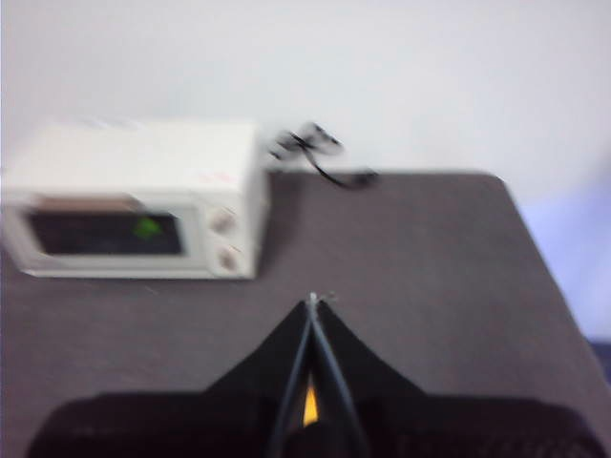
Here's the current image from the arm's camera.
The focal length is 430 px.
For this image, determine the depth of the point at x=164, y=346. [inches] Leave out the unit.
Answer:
24
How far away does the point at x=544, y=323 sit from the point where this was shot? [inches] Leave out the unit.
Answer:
26
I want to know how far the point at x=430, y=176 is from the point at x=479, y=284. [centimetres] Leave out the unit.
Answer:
33
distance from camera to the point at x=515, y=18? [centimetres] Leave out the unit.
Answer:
79
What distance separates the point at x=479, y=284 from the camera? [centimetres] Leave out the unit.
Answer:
73
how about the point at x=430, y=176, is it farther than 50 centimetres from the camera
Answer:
yes
